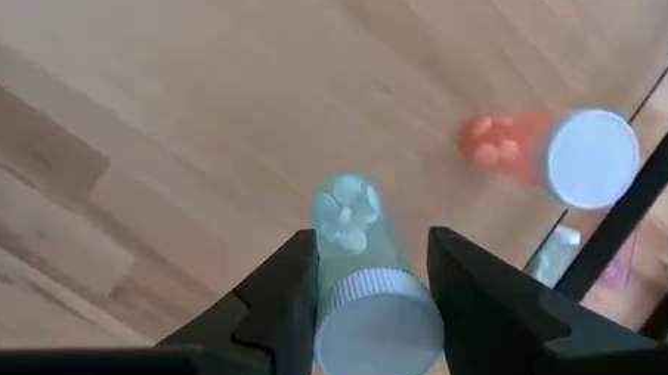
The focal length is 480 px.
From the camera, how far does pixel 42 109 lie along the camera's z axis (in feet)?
0.962

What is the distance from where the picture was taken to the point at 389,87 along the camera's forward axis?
17.0cm

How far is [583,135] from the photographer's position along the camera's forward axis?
0.390 ft

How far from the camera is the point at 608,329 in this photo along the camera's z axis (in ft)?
0.206

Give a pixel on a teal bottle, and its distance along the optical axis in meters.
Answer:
[355, 287], 0.088 meters

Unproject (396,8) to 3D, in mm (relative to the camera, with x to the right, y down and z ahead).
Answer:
(22, -62, 164)

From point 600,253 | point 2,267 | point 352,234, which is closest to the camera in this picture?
point 352,234

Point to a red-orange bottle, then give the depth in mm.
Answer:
(546, 152), 120 mm

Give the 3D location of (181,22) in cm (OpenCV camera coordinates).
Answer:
(-5.1, -5.6, 15.9)

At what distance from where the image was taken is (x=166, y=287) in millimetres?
324

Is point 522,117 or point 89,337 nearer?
point 522,117

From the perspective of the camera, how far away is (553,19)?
0.557 ft

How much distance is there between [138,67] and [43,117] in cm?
17.6

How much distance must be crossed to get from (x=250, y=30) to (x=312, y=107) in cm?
3.4

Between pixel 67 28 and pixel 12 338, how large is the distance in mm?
253

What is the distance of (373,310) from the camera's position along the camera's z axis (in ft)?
0.286

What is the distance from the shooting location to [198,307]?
1.081ft
